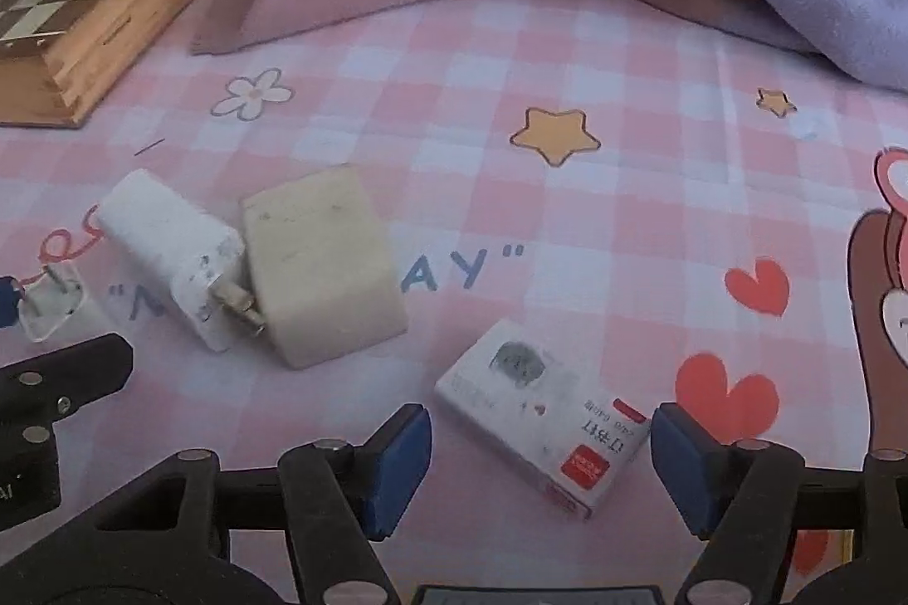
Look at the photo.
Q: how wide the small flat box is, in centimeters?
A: Approximately 3.0 cm.
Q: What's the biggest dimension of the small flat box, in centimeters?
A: Approximately 5.5 cm.
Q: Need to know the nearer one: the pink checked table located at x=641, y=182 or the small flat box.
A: The small flat box.
